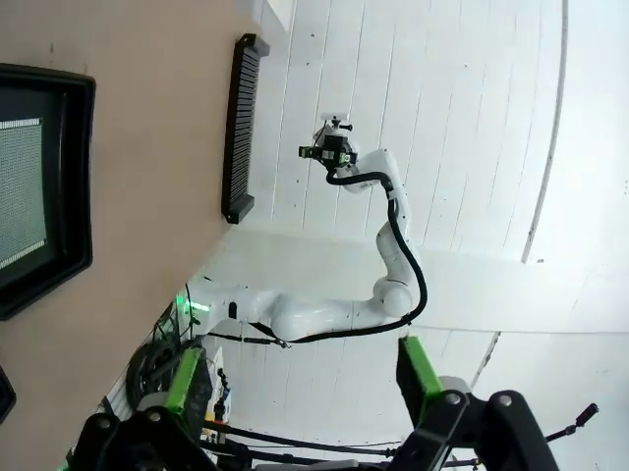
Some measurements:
Report the depth value at the spot at <259, 348>. (in m) Just the number.
Answer:
2.51
Guess how far the spot at <120, 180> is from the lens. (in m) Just the number.
Answer:
0.40
Where along the depth axis is the board near <20, 191>, counting from the camera? (in m) Just the number.
Answer:
0.23
At what distance from the camera does the spot at <575, 330> appear? (in m) Just the number.
Answer:
2.32
depth check: the spot at <228, 337> vs the spot at <275, 416>, which is farther
Answer:
spot at <275, 416>
Tell me how far into the scene the spot at <547, 157> sits, measured from the camera. (in m) Just the number.
Answer:
1.92
